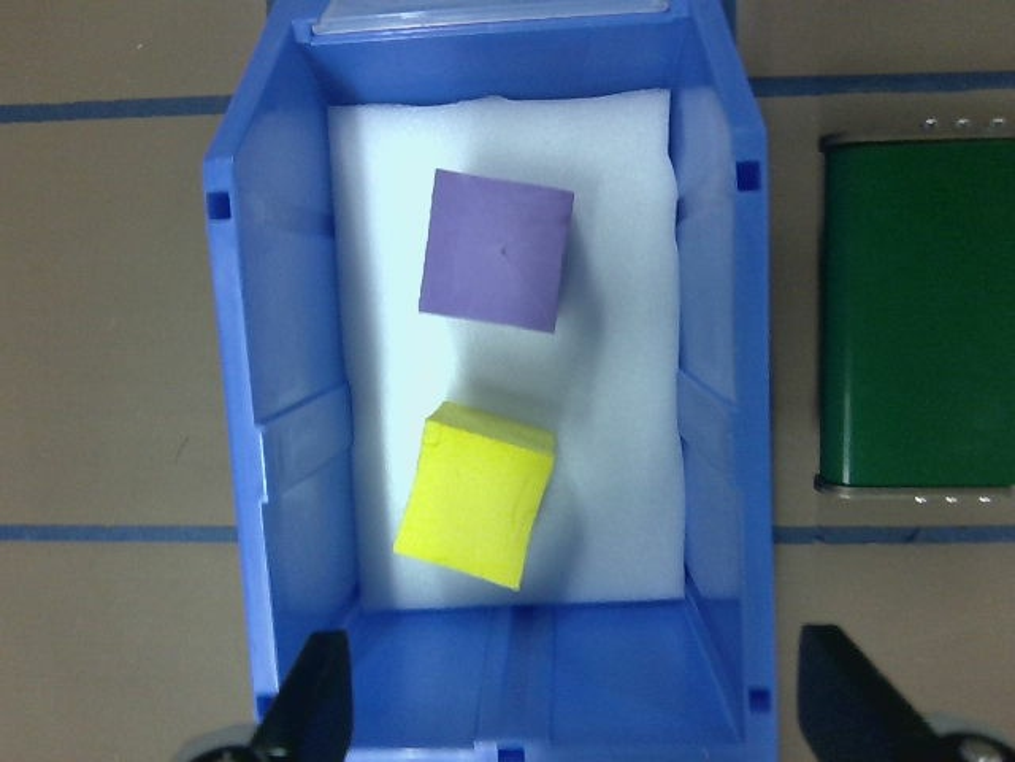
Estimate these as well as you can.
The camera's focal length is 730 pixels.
Does the yellow block at x=484, y=469 need to move down or up in the image so that it reaches the purple block at x=498, y=230? up
Does the purple block at x=498, y=230 measure narrower than 4cm? No
So the gripper opens to 7cm. Is the yellow block at x=484, y=469 too wide for it? No
